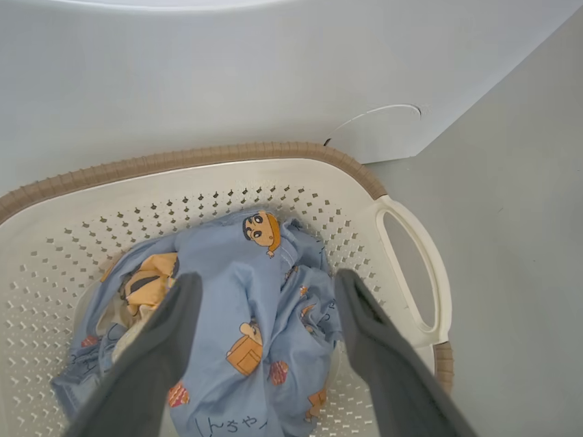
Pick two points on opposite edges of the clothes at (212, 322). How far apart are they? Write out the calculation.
True size ≈ 16.8 cm
Opposite edges: (175, 428), (252, 210)
Size in pixels = sqrt((252 - 175)^2 + (428 - 210)^2) = 231 px
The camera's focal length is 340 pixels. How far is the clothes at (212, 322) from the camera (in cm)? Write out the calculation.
Depth = focal length * true size / size in pixels = 340 * 16.8 / 231 = 24.7 cm
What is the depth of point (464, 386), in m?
0.361
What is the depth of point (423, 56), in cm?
23.5
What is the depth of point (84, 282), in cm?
27.1
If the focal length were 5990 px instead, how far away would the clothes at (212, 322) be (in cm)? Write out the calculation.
Depth = focal length * true size / size in pixels = 5990 * 16.8 / 231 = 435.6 cm
